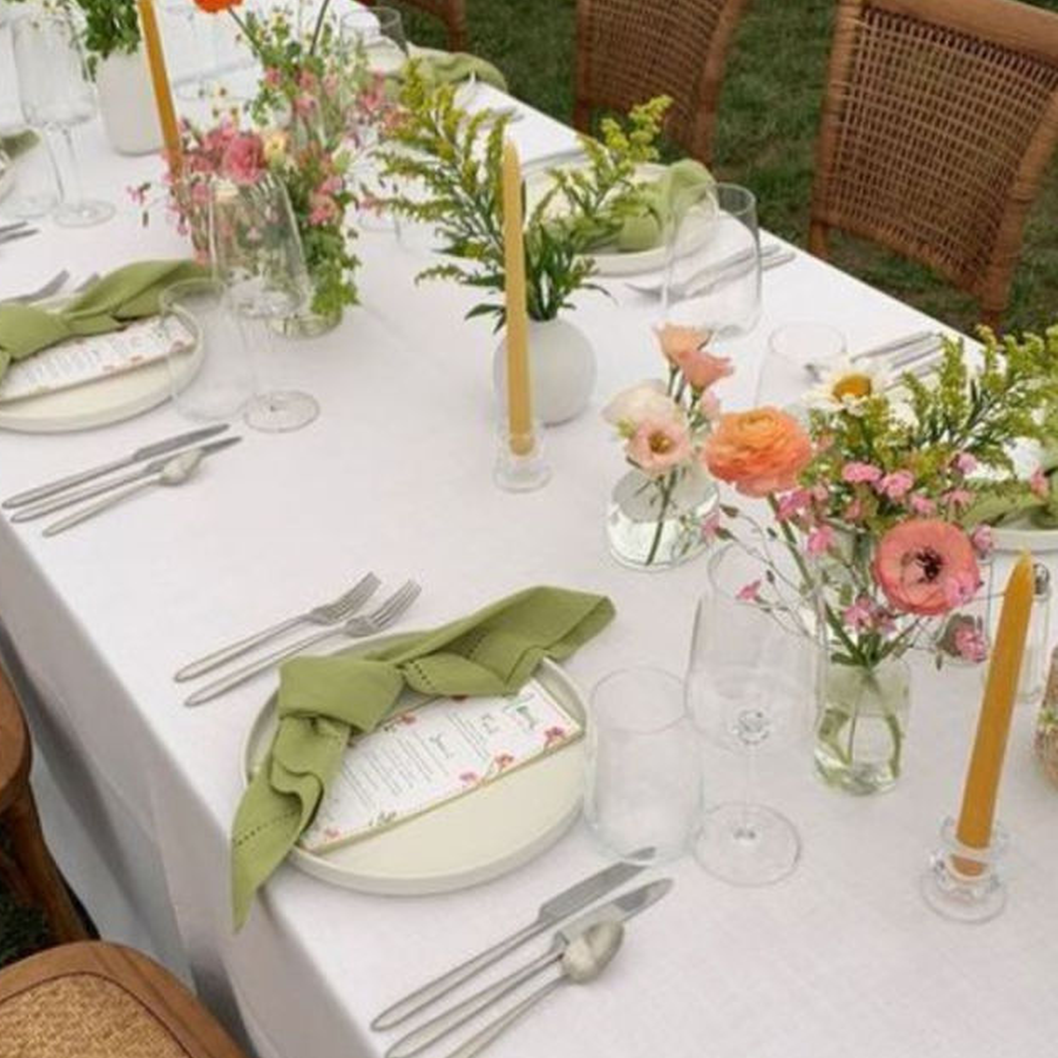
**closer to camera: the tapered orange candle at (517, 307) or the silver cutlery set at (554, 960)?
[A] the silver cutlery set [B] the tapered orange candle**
[A] the silver cutlery set

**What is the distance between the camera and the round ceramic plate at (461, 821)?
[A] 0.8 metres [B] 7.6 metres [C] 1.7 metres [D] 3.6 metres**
[C] 1.7 metres

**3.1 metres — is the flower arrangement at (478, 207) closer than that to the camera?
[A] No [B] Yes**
[B] Yes

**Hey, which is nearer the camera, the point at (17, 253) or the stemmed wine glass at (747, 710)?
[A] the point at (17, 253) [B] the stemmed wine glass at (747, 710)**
[B] the stemmed wine glass at (747, 710)

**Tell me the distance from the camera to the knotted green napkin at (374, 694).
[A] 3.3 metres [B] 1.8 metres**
[B] 1.8 metres

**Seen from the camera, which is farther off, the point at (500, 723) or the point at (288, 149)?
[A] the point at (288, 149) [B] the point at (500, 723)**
[A] the point at (288, 149)

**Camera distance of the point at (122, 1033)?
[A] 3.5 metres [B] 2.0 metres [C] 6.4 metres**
[B] 2.0 metres

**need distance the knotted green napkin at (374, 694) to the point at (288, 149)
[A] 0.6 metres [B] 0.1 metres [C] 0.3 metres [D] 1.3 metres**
[A] 0.6 metres

